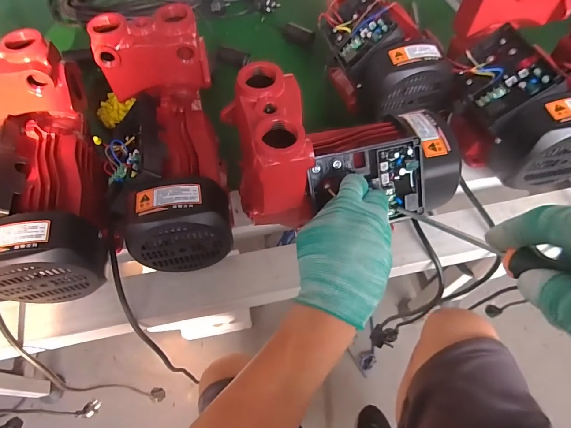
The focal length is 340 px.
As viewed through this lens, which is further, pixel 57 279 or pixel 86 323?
pixel 86 323

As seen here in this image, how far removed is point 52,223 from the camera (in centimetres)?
32.7

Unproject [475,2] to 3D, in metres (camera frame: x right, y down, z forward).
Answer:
(0.244, -0.272, 0.470)

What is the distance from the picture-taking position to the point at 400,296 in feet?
3.793

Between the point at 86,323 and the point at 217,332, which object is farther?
the point at 217,332

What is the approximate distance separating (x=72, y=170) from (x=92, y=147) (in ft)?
0.204

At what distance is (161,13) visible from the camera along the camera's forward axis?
14.16 inches

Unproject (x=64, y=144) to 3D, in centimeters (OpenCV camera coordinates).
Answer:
(-26.6, -8.3, 39.4)

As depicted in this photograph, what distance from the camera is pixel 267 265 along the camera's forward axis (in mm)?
439

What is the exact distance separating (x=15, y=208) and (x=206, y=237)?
0.640 feet

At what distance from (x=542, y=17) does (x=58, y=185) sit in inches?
25.67

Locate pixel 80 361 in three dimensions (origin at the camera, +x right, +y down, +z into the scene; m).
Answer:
(-0.657, 0.472, 1.031)

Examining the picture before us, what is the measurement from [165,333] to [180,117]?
0.817m

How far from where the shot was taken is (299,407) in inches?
11.19

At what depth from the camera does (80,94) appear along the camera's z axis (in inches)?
15.61

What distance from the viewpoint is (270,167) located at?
286 mm

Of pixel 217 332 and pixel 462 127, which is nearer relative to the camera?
pixel 462 127

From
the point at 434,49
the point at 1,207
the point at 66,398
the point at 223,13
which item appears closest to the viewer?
the point at 1,207

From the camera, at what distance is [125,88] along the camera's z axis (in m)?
0.387

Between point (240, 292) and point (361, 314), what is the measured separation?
0.186 m

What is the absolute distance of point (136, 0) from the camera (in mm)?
694

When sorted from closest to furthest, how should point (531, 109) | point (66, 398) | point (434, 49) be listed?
point (531, 109) → point (434, 49) → point (66, 398)

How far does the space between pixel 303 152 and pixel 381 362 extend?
952mm
